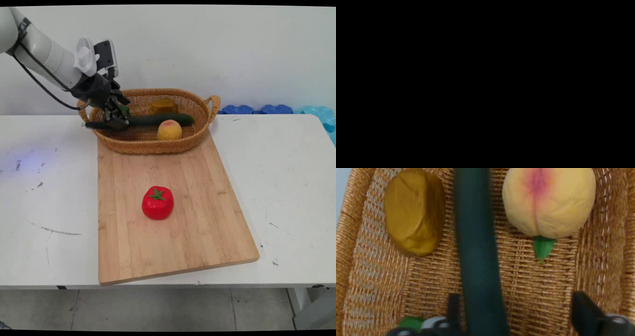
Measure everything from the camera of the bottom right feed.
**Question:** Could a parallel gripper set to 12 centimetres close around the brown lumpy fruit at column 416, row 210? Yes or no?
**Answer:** Yes

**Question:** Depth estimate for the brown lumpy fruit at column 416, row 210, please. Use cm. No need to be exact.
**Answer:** 31 centimetres

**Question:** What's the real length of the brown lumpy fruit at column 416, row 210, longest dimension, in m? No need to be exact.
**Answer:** 0.09 metres

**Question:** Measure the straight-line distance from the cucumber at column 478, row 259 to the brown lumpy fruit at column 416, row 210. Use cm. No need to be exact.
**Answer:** 9 centimetres

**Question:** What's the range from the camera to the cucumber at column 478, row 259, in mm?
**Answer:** 260 millimetres

